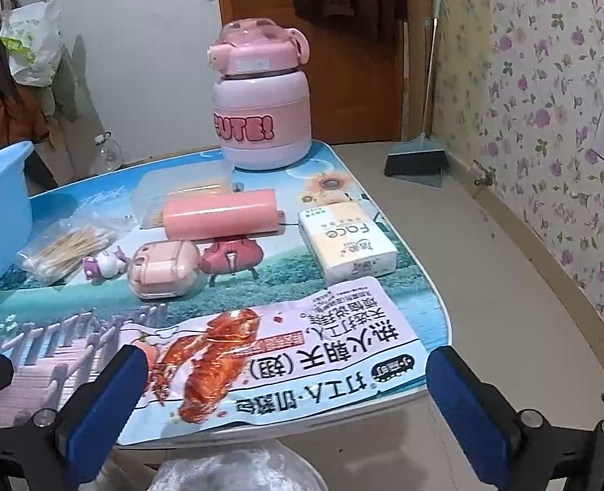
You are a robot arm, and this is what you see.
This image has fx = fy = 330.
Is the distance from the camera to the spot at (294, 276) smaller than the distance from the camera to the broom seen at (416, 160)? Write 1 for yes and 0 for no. 1
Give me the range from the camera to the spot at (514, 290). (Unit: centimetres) 89.5cm
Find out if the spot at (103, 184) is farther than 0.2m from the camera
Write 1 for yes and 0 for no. 1
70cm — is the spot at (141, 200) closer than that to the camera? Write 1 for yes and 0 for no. 1
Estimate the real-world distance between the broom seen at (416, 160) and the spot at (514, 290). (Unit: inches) 29.3in
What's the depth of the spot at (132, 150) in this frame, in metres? 1.595m
